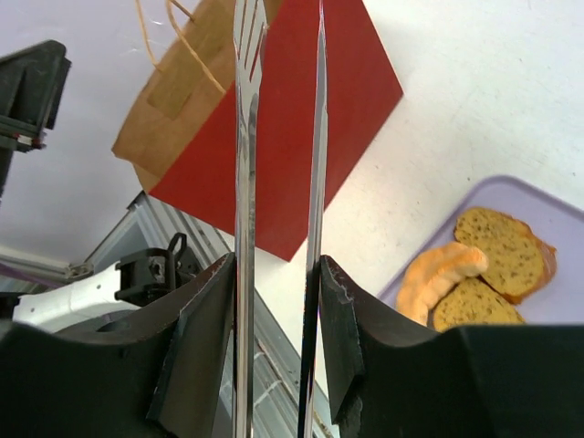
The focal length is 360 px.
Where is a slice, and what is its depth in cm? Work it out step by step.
Location: (522, 262)
Edge pixels: (482, 274), (525, 224)
Size in pixels = √((525 - 482)² + (274 - 224)²) = 66 px
True size ≈ 7.4 cm
Distance from the camera = focal length × true size / size in pixels = 360 × 7.4 / 66 = 40.4 cm
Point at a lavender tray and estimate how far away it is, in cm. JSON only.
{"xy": [557, 223], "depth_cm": 39.2}
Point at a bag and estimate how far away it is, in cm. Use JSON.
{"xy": [177, 137], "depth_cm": 46.3}
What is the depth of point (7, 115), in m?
0.29
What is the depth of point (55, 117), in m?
0.32
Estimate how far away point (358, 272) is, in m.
0.49
